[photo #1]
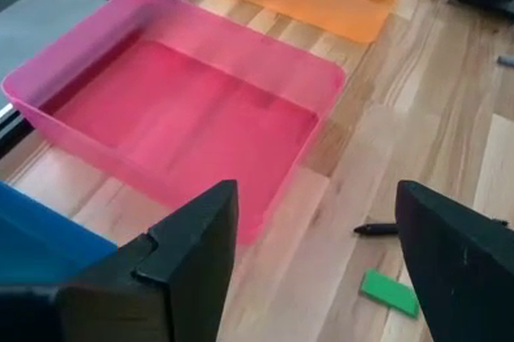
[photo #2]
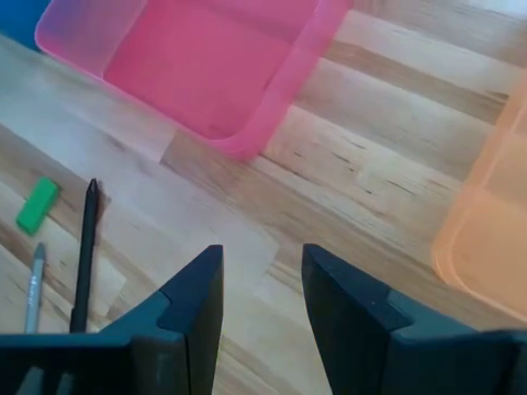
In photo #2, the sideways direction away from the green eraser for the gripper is right.
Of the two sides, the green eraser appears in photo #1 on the right.
